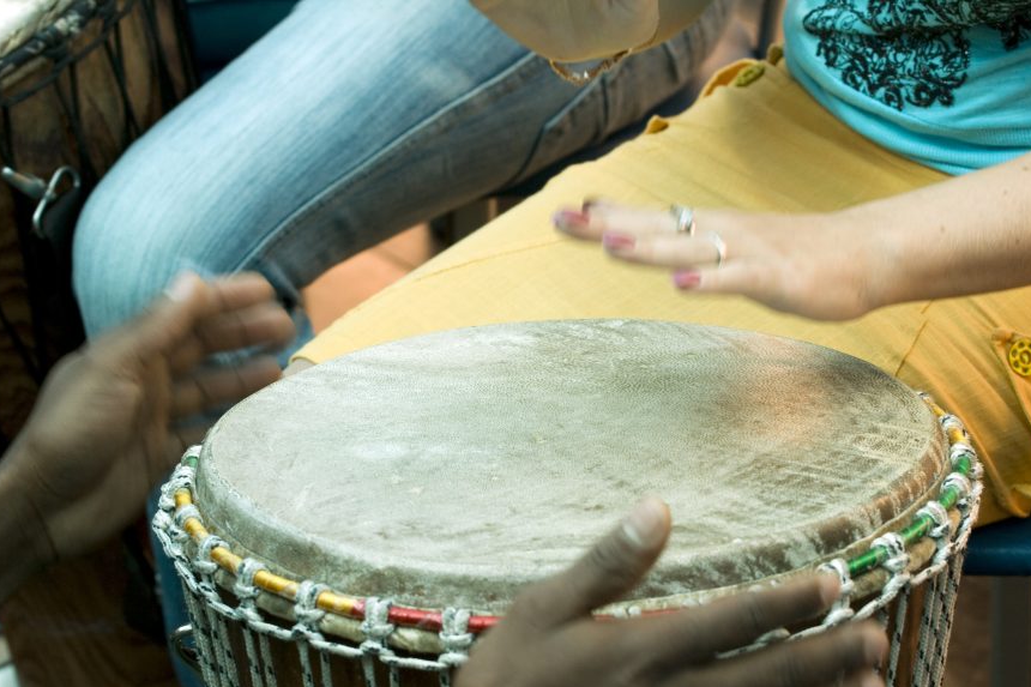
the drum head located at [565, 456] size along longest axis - 0.34 metres
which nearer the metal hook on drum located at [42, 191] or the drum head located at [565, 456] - the drum head
